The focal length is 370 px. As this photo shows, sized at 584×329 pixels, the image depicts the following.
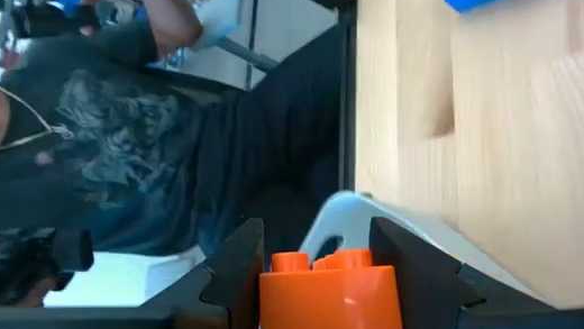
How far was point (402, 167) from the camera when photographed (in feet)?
0.915

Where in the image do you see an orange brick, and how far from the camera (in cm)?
(330,302), 7.9 cm

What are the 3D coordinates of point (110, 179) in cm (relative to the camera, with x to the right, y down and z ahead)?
(-29.1, 2.4, 57.2)

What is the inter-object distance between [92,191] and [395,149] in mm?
482

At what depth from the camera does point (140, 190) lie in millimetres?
591

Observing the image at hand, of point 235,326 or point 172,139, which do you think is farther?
point 172,139

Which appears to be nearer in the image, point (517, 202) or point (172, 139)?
point (517, 202)

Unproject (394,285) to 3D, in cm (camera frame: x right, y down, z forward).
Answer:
(2.3, 2.8, 8.2)

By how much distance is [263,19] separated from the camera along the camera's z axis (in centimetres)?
172.6

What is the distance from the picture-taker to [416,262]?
0.075 m

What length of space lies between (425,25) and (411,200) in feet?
0.445

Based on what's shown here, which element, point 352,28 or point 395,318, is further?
point 352,28

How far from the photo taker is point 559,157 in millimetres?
197

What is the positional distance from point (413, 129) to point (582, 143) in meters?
0.105

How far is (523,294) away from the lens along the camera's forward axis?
63mm

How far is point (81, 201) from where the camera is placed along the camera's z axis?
0.550 metres

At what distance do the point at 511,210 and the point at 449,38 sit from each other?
0.423 feet

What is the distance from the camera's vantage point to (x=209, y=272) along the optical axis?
0.226 feet
